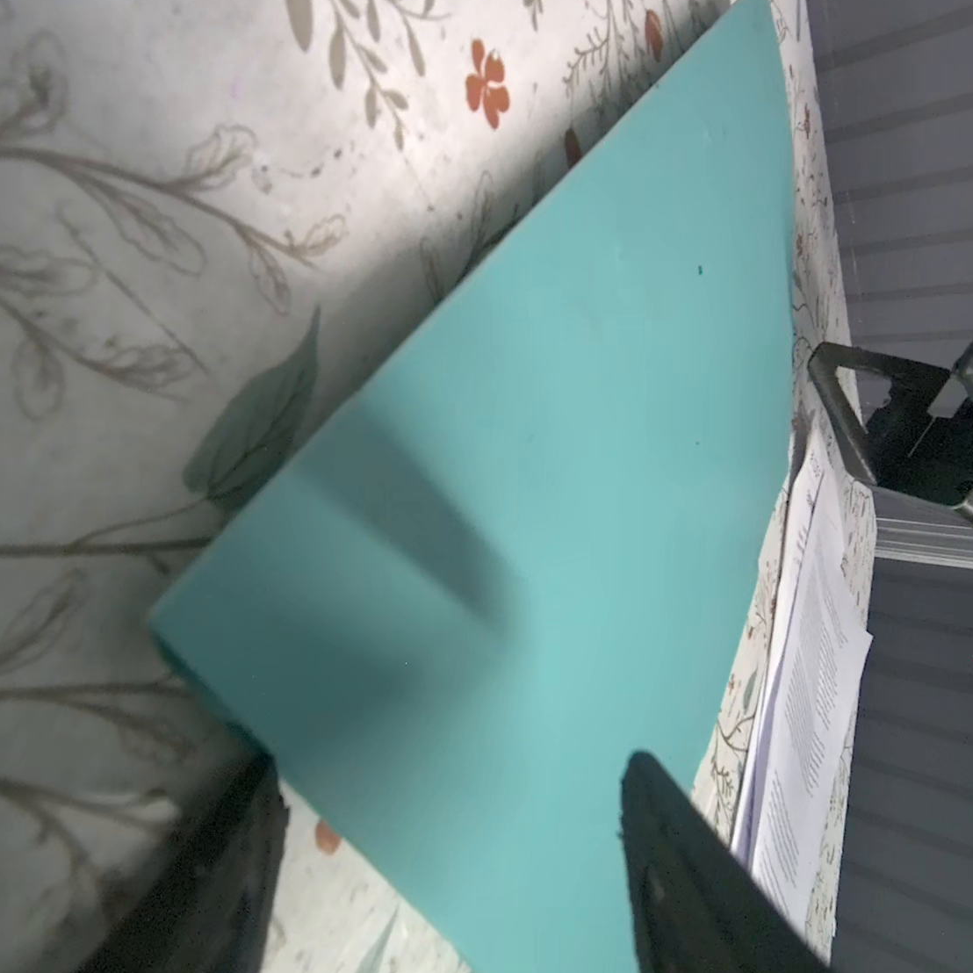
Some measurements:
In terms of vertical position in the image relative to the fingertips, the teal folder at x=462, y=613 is further up.
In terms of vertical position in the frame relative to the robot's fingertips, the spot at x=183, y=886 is further down.
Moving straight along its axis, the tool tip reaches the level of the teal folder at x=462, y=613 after 2.4 cm.
